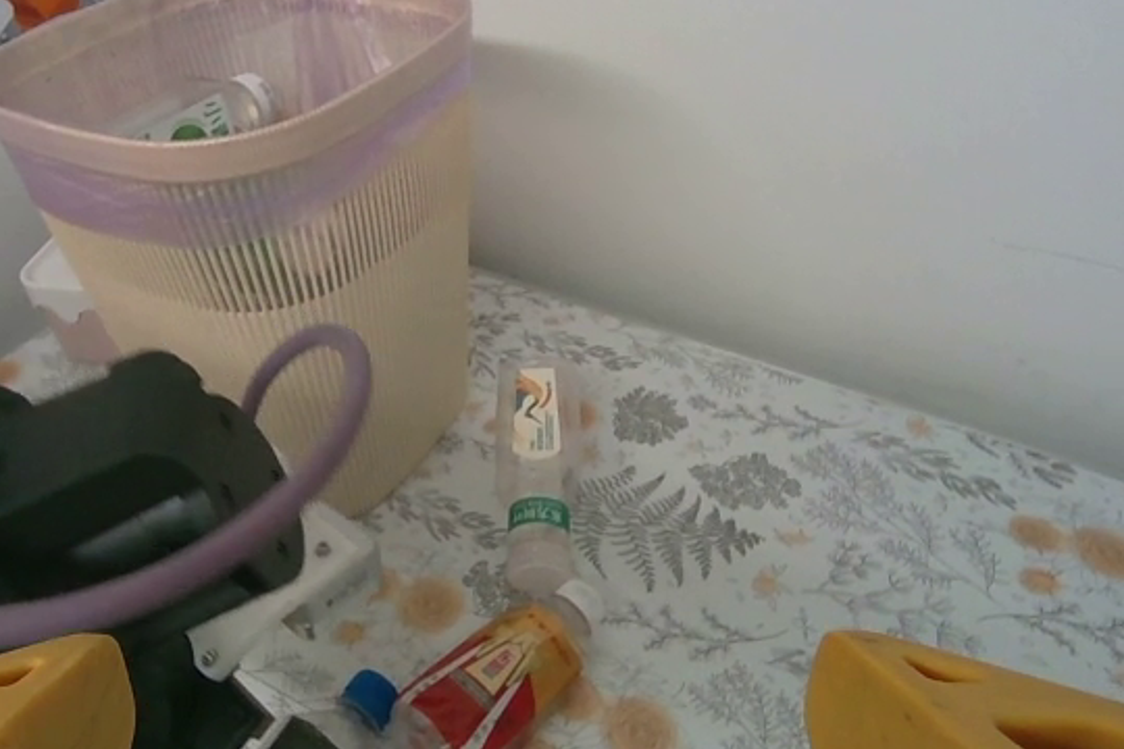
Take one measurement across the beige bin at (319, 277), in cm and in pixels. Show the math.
Actual span ≈ 24.9 cm
Edges: (54, 237), (468, 240)
Apparent span = √((468 - 54)² + (240 - 237)²) = 414 px
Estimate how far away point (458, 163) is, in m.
0.500
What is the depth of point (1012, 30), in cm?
49.6
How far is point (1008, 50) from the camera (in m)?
0.503
